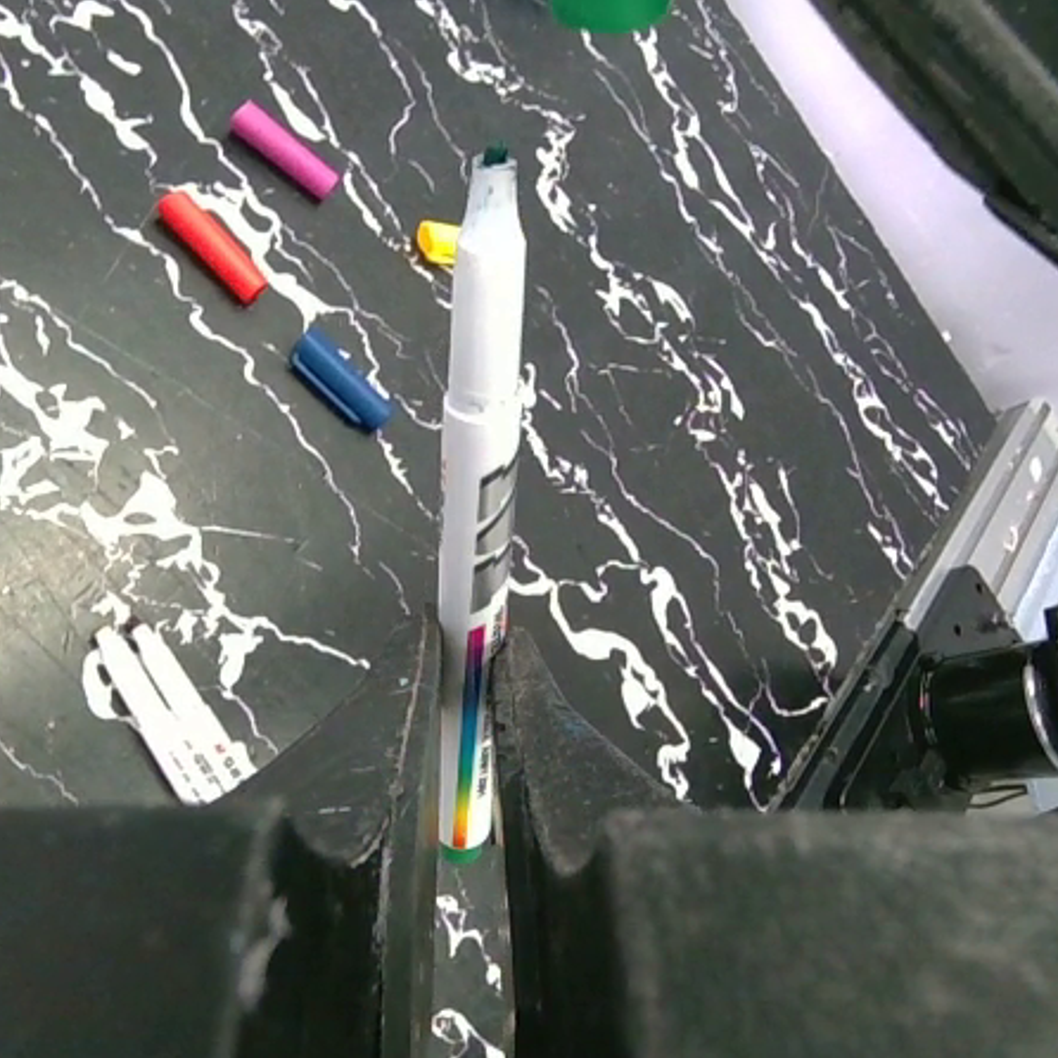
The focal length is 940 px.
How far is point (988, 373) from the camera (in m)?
0.636
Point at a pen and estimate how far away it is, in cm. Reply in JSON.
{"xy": [477, 504], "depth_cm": 12.6}
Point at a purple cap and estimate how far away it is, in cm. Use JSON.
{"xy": [285, 150], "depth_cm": 33.8}
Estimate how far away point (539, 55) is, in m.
0.450
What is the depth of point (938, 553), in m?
0.517
